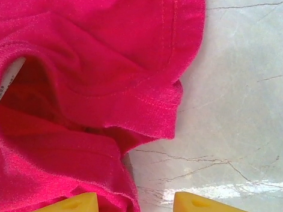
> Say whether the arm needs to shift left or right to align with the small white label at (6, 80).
Left
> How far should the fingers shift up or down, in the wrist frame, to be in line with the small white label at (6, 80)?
4.0 cm up
